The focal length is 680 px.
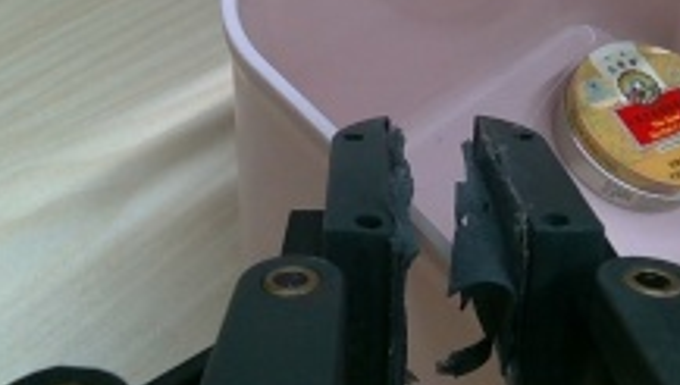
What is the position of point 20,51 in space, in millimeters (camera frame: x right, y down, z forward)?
(-125, -56, 269)

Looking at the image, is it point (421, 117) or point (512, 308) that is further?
point (421, 117)

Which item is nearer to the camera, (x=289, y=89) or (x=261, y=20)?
(x=289, y=89)

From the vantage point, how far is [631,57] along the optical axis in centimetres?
27.1

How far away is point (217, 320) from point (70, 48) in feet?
0.422

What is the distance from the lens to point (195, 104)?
0.266 metres

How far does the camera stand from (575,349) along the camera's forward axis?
8.0 cm

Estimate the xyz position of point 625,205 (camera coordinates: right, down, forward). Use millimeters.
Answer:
(111, 5, 260)

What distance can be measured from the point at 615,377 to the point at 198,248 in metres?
0.186

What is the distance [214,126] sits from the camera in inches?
10.33

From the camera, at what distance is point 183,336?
0.730 feet

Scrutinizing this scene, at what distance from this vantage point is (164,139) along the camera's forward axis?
0.257 metres

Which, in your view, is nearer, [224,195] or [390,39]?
[390,39]

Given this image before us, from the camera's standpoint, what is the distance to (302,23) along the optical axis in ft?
0.535

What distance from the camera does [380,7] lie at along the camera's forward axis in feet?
0.598

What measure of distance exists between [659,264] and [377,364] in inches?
1.33

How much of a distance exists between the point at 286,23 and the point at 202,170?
0.107m
